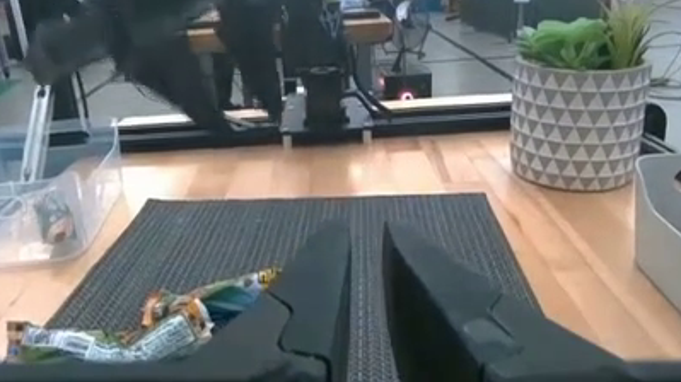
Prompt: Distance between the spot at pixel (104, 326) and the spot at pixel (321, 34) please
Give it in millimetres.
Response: Around 434 millimetres, point to point.

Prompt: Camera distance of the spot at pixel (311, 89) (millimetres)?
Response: Approximately 744 millimetres.

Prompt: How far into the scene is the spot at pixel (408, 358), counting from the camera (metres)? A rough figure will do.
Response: The depth is 0.09 metres.

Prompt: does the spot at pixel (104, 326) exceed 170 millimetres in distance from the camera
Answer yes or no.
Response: Yes.

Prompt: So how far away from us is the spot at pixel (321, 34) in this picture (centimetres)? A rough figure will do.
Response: Its depth is about 68 centimetres.

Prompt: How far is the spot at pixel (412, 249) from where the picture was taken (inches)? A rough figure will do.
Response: About 4 inches from the camera.

